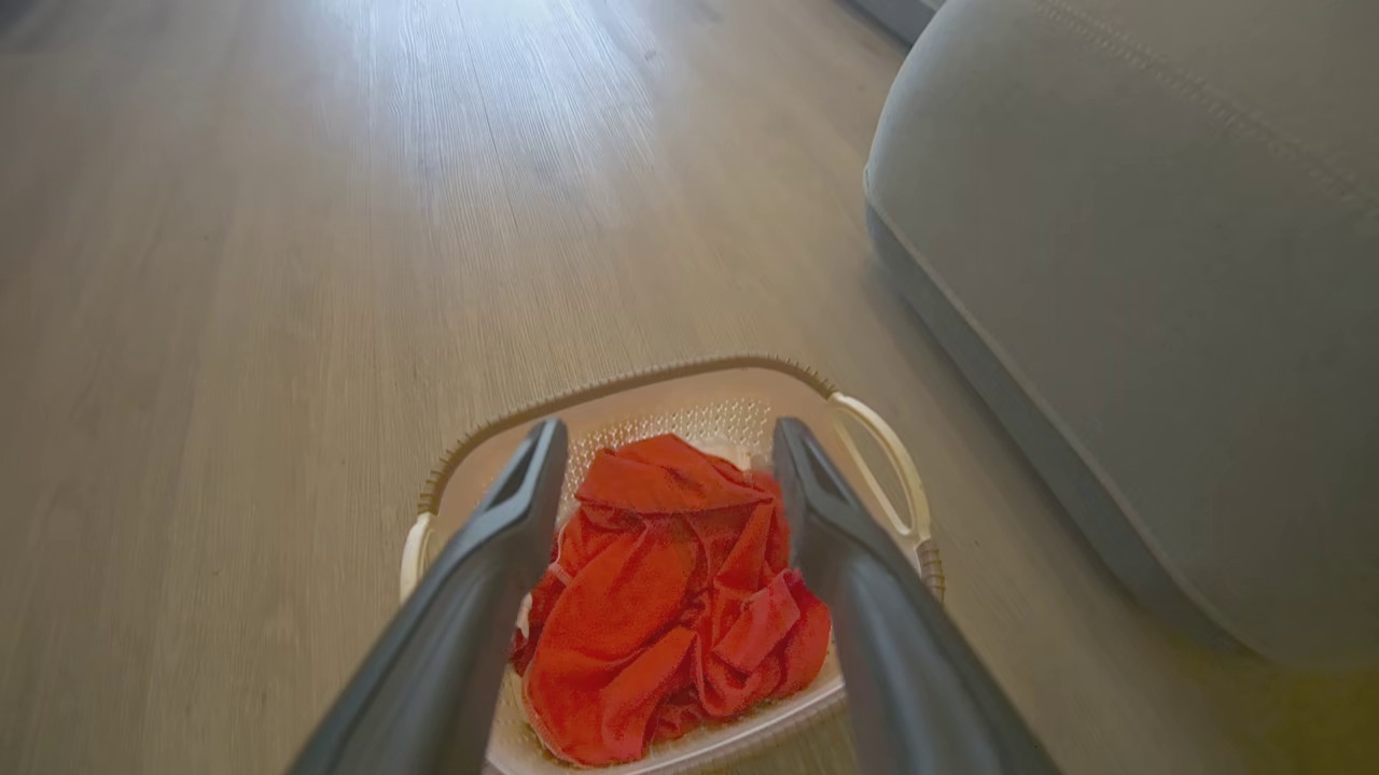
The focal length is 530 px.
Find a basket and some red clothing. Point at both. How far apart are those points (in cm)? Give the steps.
Basket: pixel (715, 402), depth ~ 42.3 cm
Red clothing: pixel (677, 622), depth ~ 37.6 cm
Difference in the image plane ~ 15.7 cm
Depth difference = 42.3 - 37.6 = 4.7 cm
Total distance = sqrt(difference in the image plane**2 + depth difference**2) = sqrt(15.7**2 + 4.7**2) = 16.4 cm
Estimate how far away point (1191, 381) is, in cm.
31.3
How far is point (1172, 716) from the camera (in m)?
0.399
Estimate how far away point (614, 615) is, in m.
0.367
